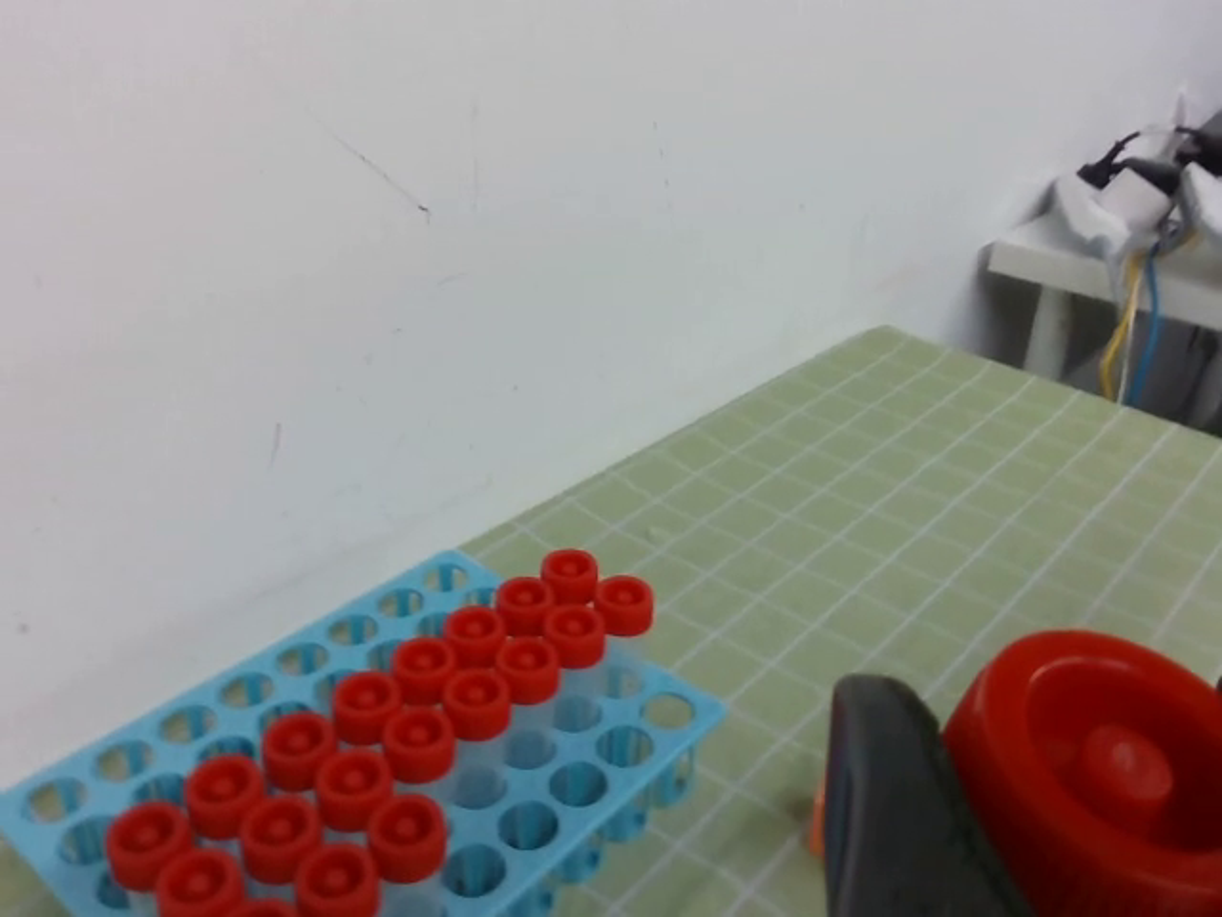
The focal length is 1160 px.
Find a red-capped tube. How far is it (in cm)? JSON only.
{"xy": [422, 663], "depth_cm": 49.8}
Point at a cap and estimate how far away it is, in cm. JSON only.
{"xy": [149, 831], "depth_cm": 45.0}
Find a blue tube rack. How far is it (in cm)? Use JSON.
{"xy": [537, 839], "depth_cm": 50.3}
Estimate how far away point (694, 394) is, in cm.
87.9
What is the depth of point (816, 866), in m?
0.532
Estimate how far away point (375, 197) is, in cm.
59.2
